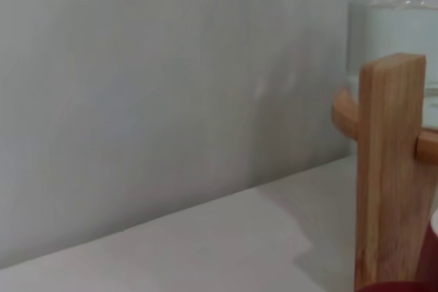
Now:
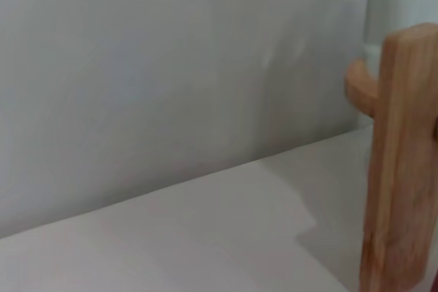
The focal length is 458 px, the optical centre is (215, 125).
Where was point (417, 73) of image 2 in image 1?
[393, 98]
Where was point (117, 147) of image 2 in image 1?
[117, 179]
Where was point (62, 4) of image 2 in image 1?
[65, 45]
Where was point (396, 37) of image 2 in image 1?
[372, 66]
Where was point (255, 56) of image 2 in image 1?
[247, 88]
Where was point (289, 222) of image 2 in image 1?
[285, 246]
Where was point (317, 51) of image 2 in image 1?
[305, 82]
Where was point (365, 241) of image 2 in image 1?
[357, 258]
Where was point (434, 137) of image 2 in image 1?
[415, 157]
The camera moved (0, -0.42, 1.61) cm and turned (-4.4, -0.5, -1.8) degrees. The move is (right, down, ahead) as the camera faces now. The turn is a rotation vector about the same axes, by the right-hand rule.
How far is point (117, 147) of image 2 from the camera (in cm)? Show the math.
Match in image 1: (117, 179)
Lens distortion: small
Without the rotation = (117, 179) rotated by (4.4, 0.5, 1.8) degrees = (121, 141)
Disparity in y = 141 - 147 = -6 px, too small to triangulate
Depth: about 33.6 cm
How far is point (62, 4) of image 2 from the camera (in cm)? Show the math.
Match in image 1: (65, 45)
Lens distortion: small
Without the rotation = (65, 45) rotated by (4.4, 0.5, 1.8) degrees = (70, 4)
Disparity in x = 70 - 62 = 8 px, too small to triangulate
Depth: about 28.0 cm
